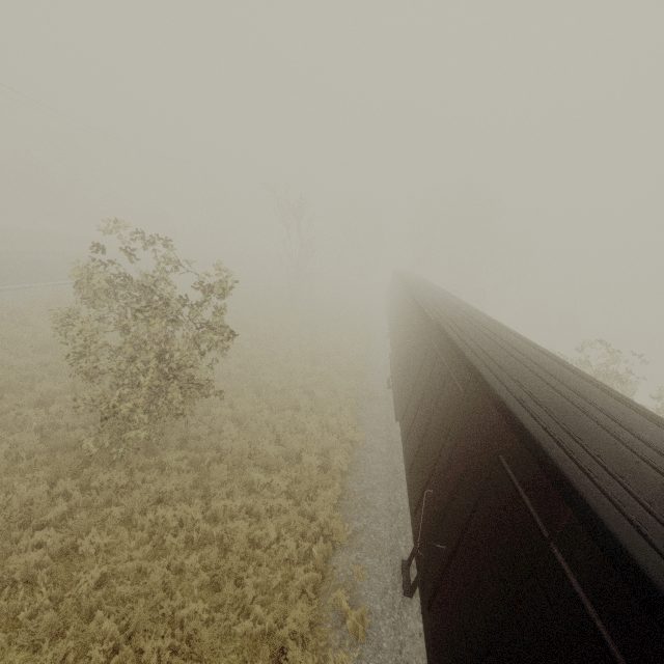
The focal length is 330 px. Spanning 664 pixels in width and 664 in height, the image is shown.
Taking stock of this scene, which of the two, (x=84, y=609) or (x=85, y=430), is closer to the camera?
(x=84, y=609)

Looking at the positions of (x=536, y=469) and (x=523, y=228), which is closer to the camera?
(x=536, y=469)

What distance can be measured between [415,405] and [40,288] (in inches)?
819

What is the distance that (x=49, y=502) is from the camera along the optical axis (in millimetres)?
6980

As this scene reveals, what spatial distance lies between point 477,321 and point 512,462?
6874mm

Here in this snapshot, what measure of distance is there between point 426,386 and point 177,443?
7.33 metres

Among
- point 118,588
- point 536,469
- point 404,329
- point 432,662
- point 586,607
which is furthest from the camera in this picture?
point 404,329

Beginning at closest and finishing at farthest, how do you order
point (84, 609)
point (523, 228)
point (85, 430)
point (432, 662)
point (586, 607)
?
1. point (586, 607)
2. point (432, 662)
3. point (84, 609)
4. point (85, 430)
5. point (523, 228)

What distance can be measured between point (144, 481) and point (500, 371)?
8.69 m

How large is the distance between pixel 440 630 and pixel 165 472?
7.08 meters

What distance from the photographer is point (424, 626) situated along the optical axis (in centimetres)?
501

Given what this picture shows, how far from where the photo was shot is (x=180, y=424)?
32.3 feet

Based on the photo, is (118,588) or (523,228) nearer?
(118,588)

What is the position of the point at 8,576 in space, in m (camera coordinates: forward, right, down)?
(5.67, -5.52, 4.17)

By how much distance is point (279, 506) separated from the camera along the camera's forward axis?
27.0 feet

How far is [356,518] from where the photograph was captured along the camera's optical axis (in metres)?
8.45

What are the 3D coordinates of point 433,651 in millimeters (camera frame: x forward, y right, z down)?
(4555, 1388, 4377)

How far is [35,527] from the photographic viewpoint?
6.58m

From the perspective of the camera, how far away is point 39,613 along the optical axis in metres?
5.27
